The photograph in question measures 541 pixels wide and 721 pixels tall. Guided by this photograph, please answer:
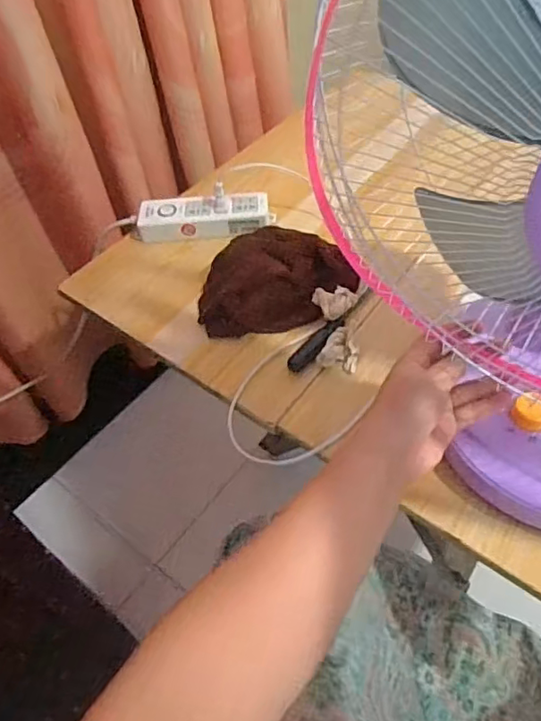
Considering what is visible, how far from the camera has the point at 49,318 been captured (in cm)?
106.2

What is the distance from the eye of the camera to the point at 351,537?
14.94 inches

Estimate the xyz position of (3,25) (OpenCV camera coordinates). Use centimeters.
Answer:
(-33.3, -42.0, 69.9)

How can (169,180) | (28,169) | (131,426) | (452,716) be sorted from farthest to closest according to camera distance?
(131,426) > (169,180) > (28,169) > (452,716)

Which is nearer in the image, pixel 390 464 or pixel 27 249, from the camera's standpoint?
pixel 390 464

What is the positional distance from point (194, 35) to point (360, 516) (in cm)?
84.1

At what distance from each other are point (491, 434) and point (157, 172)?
0.75 metres

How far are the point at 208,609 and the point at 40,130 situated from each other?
0.71 meters

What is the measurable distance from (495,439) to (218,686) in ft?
1.00

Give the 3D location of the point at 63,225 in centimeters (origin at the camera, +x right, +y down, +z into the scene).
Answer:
(-33.6, -22.4, 94.2)

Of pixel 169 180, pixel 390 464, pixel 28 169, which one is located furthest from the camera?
pixel 169 180

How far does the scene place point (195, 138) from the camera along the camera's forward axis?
1004 mm

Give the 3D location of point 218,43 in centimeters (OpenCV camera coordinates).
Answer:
(-8.8, -54.3, 93.8)

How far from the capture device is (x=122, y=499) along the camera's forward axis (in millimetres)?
1290

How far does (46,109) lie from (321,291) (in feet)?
1.58

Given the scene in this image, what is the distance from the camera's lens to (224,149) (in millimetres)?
1052

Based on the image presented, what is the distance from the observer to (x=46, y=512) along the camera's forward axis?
1198mm

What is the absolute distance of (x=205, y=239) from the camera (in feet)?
2.45

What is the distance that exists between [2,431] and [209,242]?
611 millimetres

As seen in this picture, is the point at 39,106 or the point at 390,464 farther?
the point at 39,106

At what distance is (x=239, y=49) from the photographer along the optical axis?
967 millimetres

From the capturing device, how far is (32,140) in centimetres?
84.5

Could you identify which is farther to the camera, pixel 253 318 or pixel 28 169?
pixel 28 169
